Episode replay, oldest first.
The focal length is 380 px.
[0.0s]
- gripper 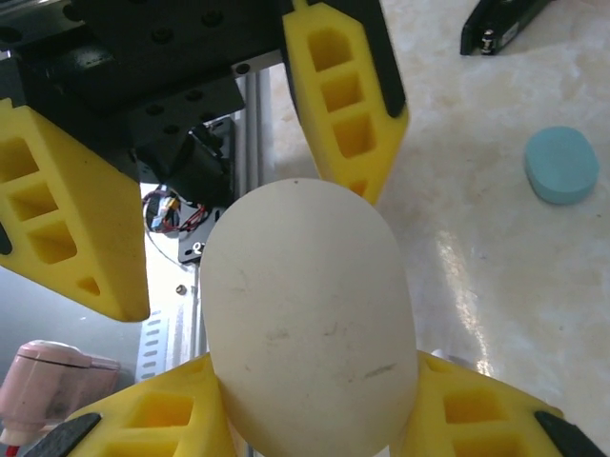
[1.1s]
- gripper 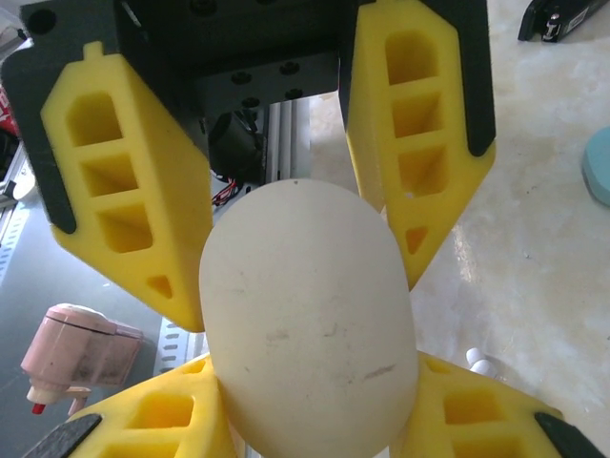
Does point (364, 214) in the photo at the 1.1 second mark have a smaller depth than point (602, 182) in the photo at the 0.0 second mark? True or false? true
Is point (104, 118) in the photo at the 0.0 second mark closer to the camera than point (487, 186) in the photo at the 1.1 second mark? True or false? true
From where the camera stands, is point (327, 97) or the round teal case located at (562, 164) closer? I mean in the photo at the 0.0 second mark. point (327, 97)
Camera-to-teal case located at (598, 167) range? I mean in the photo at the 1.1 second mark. about 26.1 cm
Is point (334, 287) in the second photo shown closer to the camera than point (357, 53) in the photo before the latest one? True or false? true
